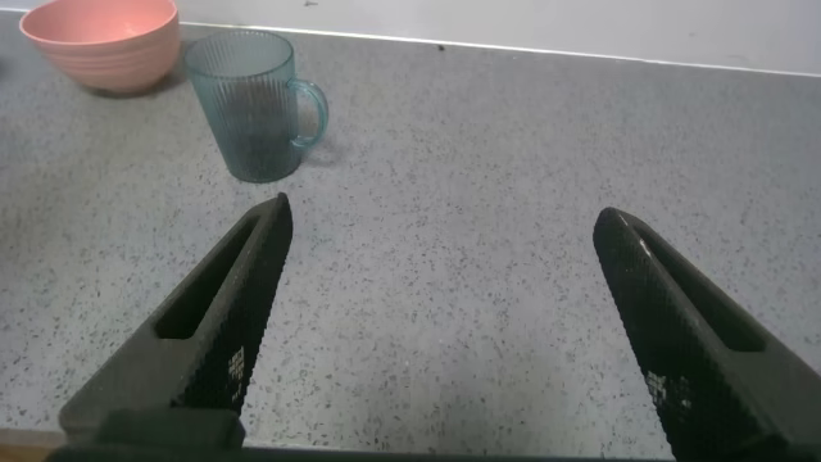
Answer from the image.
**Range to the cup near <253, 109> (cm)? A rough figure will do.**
33 cm

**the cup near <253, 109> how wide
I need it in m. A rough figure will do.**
0.09 m

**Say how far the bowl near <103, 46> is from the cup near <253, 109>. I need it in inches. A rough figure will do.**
8 in

